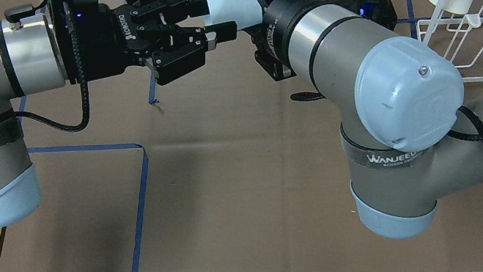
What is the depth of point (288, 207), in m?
0.83
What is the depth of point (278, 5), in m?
0.49
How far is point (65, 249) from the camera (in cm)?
82.8
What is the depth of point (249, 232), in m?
0.82
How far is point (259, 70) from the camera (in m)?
0.95
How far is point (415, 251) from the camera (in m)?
0.80
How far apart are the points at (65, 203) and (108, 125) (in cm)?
15.3
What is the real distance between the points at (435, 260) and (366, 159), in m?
0.43
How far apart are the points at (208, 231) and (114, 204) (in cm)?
16.9
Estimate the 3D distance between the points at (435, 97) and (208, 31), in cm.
27.2
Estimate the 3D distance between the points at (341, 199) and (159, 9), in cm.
43.7
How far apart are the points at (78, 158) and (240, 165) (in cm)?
28.7
